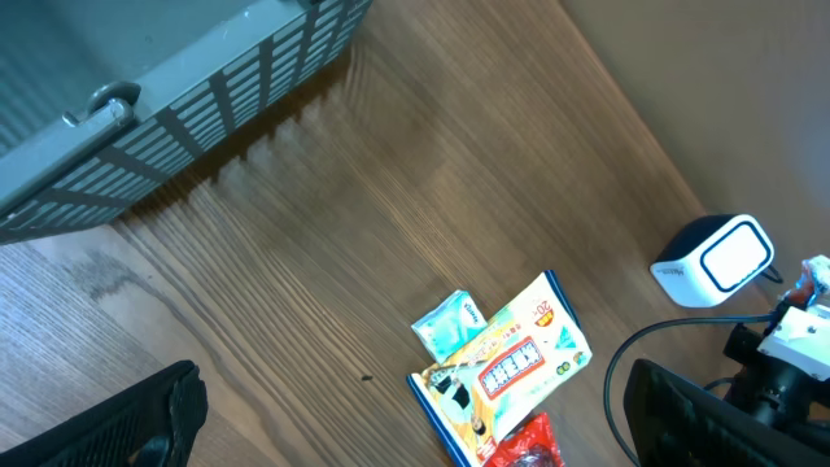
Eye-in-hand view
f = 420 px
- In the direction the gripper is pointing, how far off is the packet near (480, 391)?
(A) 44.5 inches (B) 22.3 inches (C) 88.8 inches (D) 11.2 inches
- D
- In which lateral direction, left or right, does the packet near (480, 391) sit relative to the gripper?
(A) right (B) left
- A
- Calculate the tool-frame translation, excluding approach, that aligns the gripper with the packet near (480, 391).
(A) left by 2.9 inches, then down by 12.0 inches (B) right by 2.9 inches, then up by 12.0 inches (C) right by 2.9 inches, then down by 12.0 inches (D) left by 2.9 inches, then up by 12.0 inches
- C
